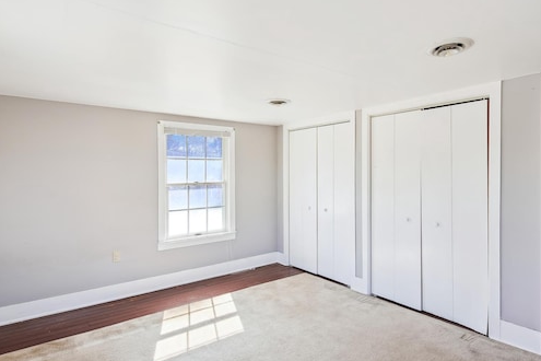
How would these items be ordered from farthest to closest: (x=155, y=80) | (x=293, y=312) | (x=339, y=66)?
(x=293, y=312) > (x=155, y=80) > (x=339, y=66)

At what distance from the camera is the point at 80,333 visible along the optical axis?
311cm

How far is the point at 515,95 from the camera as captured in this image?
2.46 meters

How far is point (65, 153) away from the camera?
11.9 feet

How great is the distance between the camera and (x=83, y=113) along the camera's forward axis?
3.71 m

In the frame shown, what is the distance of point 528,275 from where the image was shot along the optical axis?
97.1 inches

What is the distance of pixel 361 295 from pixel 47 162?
3.67 m

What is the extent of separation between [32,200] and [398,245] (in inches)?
150

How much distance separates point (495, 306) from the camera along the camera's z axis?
2666 millimetres

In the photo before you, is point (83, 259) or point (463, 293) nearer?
point (463, 293)

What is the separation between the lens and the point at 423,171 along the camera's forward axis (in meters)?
3.21

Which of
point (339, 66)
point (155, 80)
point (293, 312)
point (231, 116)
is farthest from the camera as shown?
point (231, 116)

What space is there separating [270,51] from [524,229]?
2.39m

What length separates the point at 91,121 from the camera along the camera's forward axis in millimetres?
3753

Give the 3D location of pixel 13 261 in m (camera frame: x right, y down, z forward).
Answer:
(-2.48, 0.78, 3.41)

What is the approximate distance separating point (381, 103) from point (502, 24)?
1.95m

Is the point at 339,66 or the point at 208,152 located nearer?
the point at 339,66

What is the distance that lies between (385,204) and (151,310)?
109 inches

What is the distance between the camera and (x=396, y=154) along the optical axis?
3459 mm

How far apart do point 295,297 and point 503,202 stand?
233cm

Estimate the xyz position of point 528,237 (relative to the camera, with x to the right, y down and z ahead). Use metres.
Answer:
(2.04, 0.45, 2.45)

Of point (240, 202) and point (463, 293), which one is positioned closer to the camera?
point (463, 293)

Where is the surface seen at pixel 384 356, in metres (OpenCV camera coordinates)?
(0.88, 1.35, 2.52)
